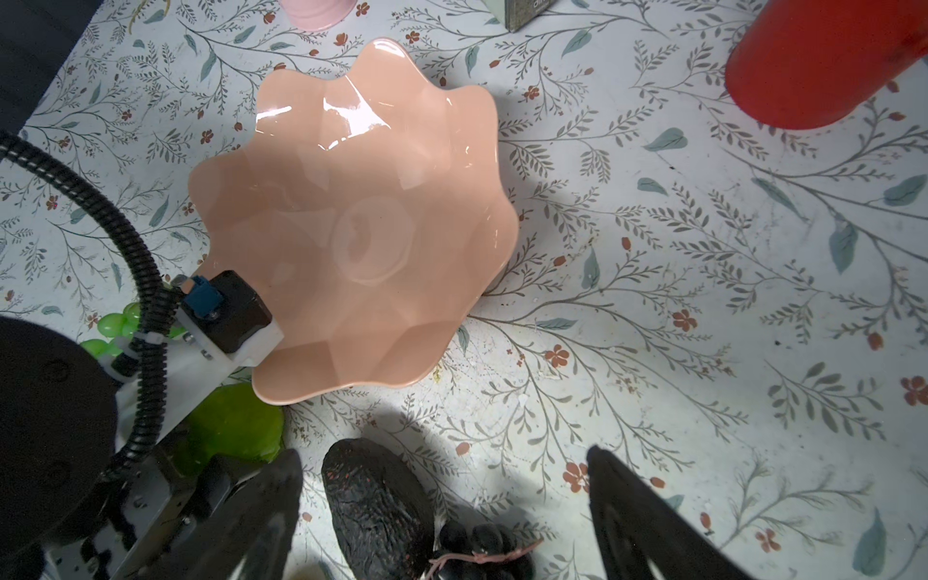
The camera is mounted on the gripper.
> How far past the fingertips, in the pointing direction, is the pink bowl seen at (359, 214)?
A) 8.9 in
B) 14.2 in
A
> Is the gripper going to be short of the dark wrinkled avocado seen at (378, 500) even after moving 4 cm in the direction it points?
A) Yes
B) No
A
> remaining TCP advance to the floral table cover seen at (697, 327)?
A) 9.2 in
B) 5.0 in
B
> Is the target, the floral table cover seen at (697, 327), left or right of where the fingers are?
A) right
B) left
A
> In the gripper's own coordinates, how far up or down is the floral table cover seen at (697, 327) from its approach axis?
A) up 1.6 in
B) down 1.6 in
B
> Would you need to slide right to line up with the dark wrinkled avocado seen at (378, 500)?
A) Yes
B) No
B
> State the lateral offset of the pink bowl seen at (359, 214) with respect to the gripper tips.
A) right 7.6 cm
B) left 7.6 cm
B
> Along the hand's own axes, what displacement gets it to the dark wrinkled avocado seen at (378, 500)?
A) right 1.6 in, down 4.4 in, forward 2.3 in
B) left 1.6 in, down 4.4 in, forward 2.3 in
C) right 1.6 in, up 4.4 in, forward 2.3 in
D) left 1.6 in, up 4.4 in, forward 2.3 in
B
